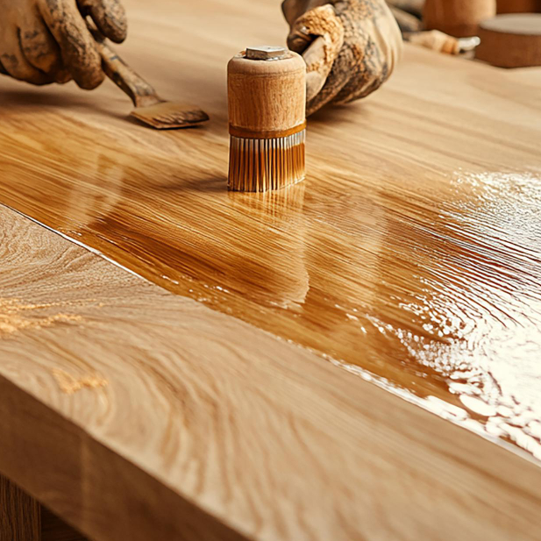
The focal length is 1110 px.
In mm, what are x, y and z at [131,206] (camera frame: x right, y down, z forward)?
(-130, -60, 1043)

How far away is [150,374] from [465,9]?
147cm

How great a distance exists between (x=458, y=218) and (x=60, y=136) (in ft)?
1.56

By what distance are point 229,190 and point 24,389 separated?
1.50 feet

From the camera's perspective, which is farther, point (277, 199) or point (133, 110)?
point (133, 110)

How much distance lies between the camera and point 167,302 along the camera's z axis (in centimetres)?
82

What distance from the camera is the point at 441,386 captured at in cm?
73

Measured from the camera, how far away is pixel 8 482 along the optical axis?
3.53 feet

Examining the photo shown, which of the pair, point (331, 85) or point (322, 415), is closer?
point (322, 415)

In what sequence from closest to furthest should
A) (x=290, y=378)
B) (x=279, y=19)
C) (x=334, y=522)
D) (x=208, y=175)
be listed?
(x=334, y=522), (x=290, y=378), (x=208, y=175), (x=279, y=19)

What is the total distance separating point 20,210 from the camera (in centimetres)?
101

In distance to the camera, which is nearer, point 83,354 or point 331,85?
point 83,354

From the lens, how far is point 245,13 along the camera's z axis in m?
1.92

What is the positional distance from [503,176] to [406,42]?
73 cm

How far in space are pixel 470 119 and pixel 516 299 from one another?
1.79ft

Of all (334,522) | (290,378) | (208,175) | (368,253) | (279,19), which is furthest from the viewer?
(279,19)

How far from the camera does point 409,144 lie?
1267 mm

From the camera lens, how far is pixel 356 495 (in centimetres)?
60

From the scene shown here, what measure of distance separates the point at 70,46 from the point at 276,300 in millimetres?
588

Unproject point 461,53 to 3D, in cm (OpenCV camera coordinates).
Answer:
(33, -38, 193)

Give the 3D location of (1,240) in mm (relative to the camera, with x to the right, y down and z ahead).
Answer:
(-226, -25, 927)

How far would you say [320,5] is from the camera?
1360 millimetres

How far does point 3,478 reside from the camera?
3.51 feet
